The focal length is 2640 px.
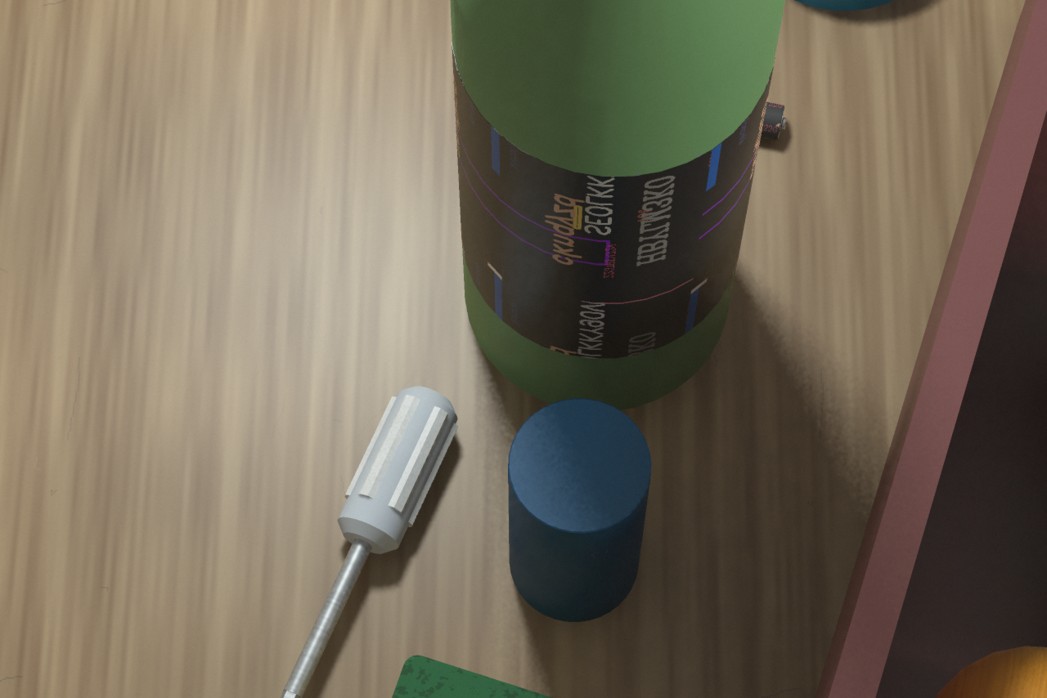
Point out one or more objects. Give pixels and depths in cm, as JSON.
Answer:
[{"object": "screwdriver", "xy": [382, 503], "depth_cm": 71.2}]

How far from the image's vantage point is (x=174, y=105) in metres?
0.779

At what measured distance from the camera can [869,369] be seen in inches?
29.41

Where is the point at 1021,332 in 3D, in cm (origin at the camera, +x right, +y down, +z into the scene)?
(14.1, -0.5, 74.8)

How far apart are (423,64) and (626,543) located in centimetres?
18.4

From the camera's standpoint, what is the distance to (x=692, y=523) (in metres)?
0.729

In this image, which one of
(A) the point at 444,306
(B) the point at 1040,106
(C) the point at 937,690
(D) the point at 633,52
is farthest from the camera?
(A) the point at 444,306

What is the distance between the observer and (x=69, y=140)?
0.774 meters

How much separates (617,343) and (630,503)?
60 mm

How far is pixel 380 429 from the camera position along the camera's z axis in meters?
0.726

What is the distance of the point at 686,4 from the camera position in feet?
1.821

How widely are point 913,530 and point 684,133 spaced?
10.5cm

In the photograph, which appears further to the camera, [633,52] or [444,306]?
[444,306]

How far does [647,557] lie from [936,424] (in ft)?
0.443

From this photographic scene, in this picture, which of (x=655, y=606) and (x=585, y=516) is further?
(x=655, y=606)

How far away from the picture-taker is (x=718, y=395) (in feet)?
2.441

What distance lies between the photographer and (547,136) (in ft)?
1.942

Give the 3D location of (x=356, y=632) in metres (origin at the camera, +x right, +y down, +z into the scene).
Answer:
(-0.045, 0.077, 0.718)
